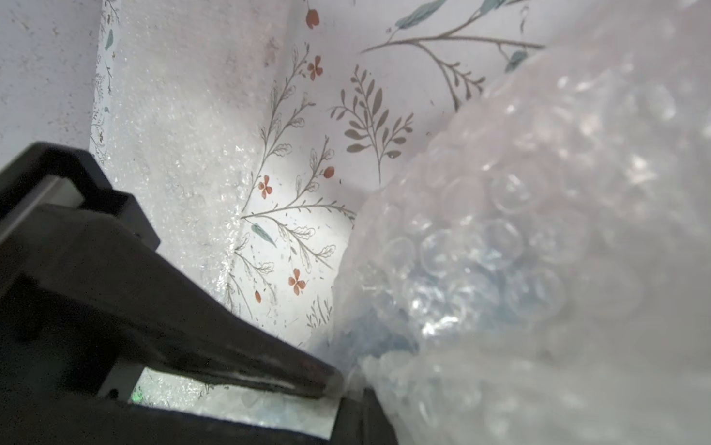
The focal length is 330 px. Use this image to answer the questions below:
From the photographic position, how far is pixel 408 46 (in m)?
0.146

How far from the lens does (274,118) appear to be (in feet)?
0.682

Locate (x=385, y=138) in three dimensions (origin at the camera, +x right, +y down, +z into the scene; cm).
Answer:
(1.4, -3.7, 15.5)

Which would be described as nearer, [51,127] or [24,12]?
[24,12]

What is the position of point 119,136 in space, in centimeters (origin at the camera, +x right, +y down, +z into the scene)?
(-28.2, -9.6, 39.7)

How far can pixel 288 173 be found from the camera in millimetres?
200

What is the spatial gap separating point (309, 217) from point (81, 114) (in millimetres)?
542

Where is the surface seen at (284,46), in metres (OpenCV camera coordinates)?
(-0.043, -0.100, 0.201)

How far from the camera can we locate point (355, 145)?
0.166 m

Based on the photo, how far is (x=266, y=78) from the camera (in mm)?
212

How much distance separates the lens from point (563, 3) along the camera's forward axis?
0.108 metres

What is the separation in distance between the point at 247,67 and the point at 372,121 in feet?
0.385

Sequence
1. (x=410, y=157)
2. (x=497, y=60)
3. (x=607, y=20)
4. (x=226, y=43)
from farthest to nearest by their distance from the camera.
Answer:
(x=226, y=43) → (x=410, y=157) → (x=497, y=60) → (x=607, y=20)

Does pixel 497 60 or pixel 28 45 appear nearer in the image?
pixel 497 60

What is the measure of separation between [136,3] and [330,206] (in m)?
0.353

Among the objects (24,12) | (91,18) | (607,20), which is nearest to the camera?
(607,20)

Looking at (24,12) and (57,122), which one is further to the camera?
(57,122)

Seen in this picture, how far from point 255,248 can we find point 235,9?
0.158m

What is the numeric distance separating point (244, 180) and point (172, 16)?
18.5 cm

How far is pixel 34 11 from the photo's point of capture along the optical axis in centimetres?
44.6

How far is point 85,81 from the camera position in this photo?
1.668ft

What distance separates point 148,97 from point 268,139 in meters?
0.210

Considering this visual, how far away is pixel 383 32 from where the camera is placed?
155 mm
